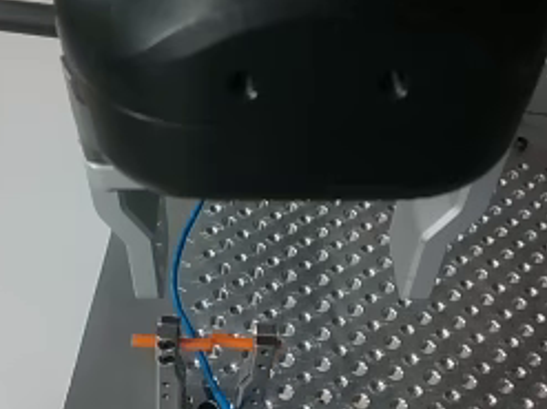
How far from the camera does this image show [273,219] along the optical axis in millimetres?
439

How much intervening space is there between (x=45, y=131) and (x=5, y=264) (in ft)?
0.446

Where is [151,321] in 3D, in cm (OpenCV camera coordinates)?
(-6.8, 6.6, 37.0)

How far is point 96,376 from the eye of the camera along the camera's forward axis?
0.342 metres

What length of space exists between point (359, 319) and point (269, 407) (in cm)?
8.0

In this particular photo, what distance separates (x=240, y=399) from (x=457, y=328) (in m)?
0.236

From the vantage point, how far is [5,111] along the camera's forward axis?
1.702 feet

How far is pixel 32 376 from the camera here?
1.159ft

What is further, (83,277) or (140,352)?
(83,277)

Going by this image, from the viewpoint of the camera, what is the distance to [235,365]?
358 millimetres

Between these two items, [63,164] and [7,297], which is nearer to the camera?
[7,297]

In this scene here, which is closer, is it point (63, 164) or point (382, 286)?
point (382, 286)

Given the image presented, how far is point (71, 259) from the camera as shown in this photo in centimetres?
41.7

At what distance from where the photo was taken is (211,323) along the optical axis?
0.378 meters

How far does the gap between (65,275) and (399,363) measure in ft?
0.677

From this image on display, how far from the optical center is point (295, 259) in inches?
16.39

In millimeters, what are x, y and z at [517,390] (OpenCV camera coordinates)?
(132, 102, 370)
